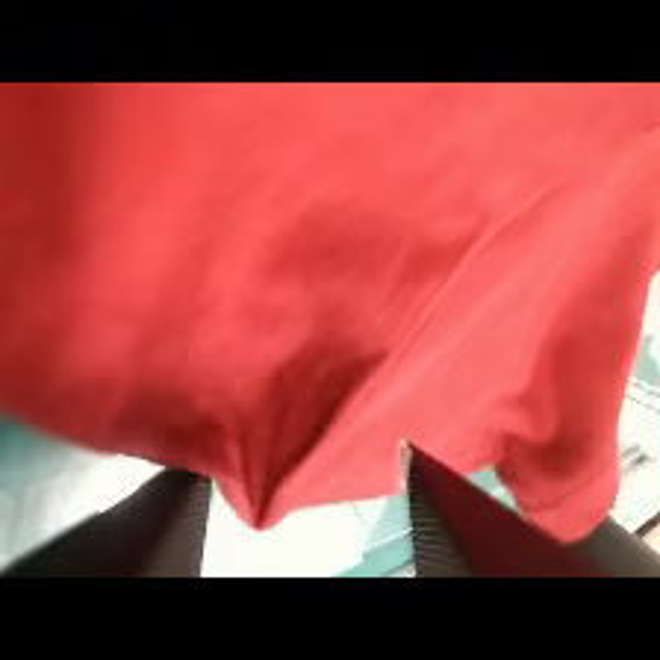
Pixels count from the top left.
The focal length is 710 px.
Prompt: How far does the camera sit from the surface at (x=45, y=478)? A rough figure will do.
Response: Seen from the camera, the surface at (x=45, y=478) lies at a depth of 6 inches.

